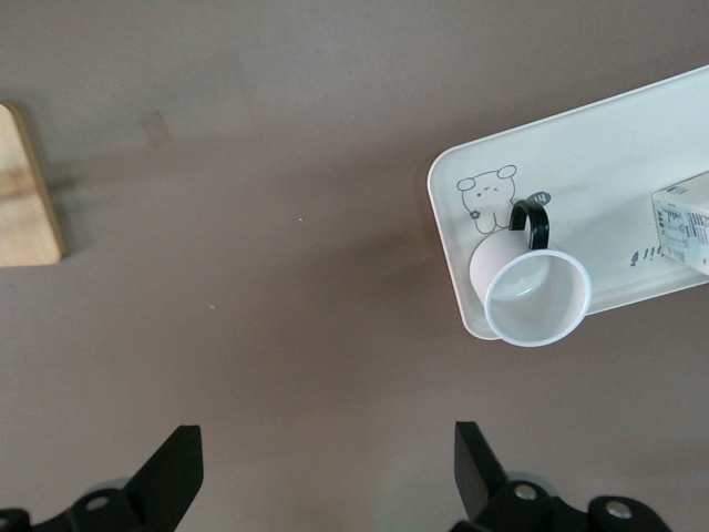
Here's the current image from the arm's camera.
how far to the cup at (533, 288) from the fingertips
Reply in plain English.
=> approx 14.4 in
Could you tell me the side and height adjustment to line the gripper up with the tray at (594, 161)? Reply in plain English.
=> Translate 9.4 in to the right and 5.7 in up.
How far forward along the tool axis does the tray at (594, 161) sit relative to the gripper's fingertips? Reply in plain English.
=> 10.4 in in the pointing direction.
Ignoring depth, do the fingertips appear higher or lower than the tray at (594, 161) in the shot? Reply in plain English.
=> The fingertips are lower in the shot.
